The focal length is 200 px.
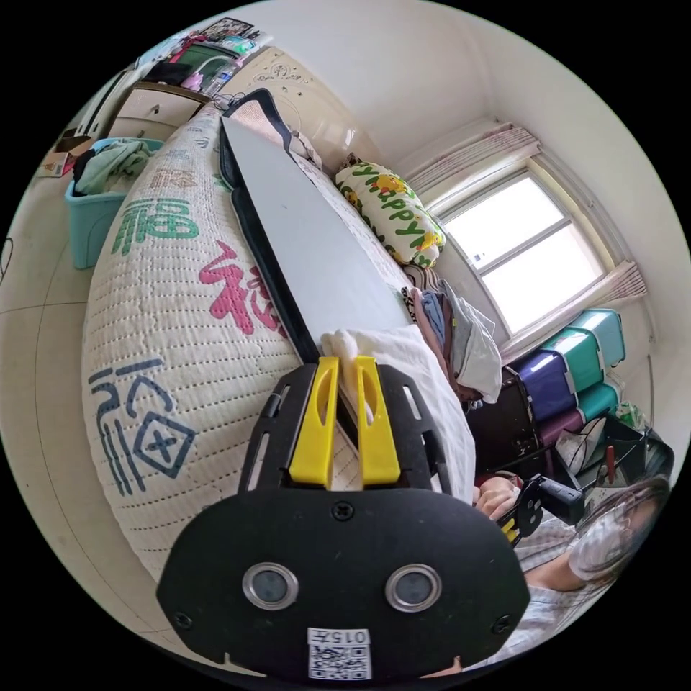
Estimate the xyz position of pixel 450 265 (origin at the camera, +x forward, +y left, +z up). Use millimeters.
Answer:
(1743, -1001, 866)

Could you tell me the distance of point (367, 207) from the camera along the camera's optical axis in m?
1.373

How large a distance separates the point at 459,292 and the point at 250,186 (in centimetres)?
194.7

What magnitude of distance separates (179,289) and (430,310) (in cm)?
77.0

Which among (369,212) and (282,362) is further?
(369,212)

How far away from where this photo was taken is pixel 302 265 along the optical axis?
262 millimetres

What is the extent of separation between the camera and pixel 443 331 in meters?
0.705

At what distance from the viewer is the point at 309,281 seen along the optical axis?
0.829 ft

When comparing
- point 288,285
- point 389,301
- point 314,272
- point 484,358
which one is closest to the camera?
point 288,285

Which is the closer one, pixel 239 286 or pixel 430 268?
pixel 239 286

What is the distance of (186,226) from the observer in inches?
5.74

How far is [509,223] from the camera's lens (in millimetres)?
1506

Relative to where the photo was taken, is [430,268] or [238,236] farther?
[430,268]

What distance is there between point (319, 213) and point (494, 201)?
2.461m

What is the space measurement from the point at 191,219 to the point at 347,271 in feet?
0.976

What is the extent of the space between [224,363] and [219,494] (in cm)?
8.7

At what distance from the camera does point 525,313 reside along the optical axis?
1568 mm

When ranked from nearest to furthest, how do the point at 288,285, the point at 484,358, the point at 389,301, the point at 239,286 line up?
the point at 239,286 < the point at 288,285 < the point at 389,301 < the point at 484,358

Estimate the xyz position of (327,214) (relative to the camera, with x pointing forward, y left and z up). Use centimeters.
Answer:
(54.0, 6.9, 43.4)

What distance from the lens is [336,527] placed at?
41 mm

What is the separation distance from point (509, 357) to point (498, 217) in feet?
5.237

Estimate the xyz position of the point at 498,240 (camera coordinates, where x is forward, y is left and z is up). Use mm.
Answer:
(1612, -1613, 1224)

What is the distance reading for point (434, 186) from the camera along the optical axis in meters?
1.557
